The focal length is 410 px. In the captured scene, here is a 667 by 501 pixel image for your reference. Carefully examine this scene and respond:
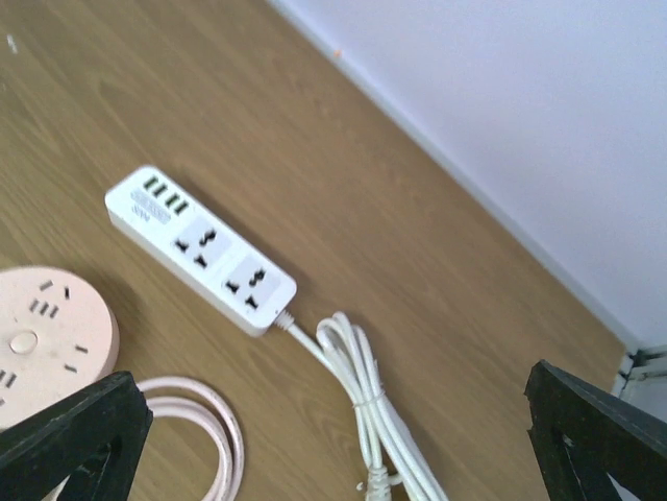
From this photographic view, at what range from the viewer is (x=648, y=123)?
1.073ft

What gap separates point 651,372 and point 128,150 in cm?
59.0

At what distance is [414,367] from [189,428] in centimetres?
19.0

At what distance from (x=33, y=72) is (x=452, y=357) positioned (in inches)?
17.85

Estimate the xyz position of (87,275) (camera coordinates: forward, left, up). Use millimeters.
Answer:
(306, 188, -17)

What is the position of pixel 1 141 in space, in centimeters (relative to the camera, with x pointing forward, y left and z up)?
(32.4, 26.8, 8.9)

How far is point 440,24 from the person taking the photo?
389 mm

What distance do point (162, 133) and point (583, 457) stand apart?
388 mm

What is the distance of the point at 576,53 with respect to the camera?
1.080 ft

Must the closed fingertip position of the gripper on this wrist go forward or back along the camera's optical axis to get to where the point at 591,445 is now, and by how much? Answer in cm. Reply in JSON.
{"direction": "back", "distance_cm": 2.3}

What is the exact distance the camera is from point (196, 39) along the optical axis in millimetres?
426

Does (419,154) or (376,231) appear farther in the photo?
(419,154)

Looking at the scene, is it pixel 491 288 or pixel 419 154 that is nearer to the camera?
pixel 491 288

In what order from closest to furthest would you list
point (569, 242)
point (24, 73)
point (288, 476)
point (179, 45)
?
point (288, 476), point (24, 73), point (179, 45), point (569, 242)

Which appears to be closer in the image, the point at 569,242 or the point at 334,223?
the point at 334,223

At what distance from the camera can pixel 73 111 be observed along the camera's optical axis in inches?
13.88

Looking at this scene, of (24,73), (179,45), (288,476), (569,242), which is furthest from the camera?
(569,242)

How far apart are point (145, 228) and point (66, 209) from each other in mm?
75

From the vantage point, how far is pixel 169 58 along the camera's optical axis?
0.406 meters

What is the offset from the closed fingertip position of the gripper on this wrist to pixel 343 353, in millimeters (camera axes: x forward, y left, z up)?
(225, -6, -46)

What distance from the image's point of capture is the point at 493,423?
365mm

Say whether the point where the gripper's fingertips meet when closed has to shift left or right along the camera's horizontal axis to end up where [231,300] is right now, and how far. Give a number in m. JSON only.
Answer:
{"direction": "left", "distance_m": 0.077}

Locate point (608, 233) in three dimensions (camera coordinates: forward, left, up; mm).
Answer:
(411, -278, 19)

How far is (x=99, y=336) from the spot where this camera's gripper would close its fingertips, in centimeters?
23.3

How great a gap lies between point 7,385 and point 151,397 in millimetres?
84

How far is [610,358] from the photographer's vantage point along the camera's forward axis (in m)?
0.439

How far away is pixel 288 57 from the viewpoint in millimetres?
457
